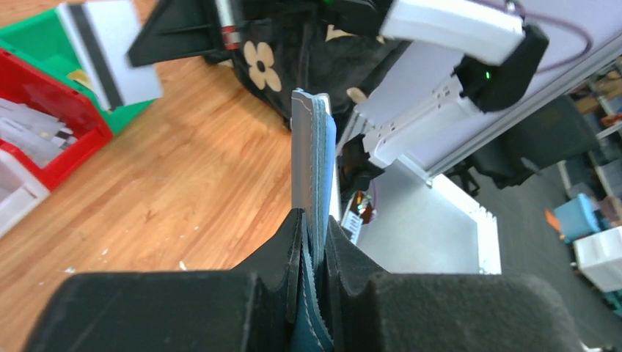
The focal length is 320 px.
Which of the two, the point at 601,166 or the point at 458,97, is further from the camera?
the point at 601,166

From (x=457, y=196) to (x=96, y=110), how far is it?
0.933 meters

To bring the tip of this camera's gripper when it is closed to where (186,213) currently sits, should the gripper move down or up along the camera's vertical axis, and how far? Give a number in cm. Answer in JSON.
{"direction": "down", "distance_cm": 3.7}

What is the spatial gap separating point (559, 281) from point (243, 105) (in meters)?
3.394

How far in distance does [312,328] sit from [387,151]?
0.520 meters

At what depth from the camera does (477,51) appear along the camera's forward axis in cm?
39.8

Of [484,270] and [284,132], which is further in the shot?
[484,270]

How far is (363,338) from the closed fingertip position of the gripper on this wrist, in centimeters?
11.0

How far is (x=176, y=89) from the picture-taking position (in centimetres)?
62.4

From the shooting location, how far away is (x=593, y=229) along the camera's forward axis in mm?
3239

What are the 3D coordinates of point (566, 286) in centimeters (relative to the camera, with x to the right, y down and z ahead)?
(230.4, 98.7, 288.1)

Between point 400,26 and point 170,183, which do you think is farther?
point 170,183

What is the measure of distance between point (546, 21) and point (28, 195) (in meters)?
0.918

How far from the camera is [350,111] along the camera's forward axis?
0.755 meters

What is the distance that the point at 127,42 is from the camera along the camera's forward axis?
0.275 meters

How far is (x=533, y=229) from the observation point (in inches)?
122.78

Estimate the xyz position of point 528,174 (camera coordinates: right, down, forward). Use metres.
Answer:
(1.489, -0.036, 2.204)

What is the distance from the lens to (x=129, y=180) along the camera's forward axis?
48.5 cm

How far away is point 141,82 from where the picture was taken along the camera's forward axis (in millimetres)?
294

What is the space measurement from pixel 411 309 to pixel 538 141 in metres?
2.749

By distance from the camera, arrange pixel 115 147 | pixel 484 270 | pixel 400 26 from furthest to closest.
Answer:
pixel 484 270 → pixel 115 147 → pixel 400 26

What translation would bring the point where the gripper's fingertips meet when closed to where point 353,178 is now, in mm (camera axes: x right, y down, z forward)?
(72, -20, 472)

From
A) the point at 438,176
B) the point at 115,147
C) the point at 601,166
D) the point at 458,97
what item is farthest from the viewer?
the point at 601,166

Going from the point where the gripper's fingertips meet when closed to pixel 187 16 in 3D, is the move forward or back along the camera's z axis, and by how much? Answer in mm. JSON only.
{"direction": "forward", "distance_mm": 139}

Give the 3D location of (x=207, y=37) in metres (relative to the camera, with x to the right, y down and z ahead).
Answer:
(-0.106, -0.138, 0.304)

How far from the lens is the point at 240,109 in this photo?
688mm

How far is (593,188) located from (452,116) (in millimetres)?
4760
